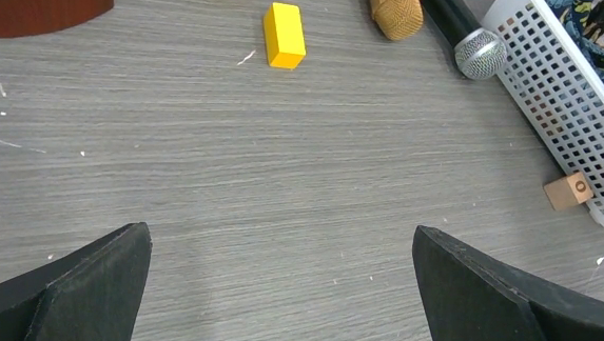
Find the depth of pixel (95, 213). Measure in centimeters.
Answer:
30.0 centimeters.
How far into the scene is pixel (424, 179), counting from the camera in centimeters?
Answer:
43.8 centimeters.
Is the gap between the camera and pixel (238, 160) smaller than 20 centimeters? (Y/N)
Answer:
N.
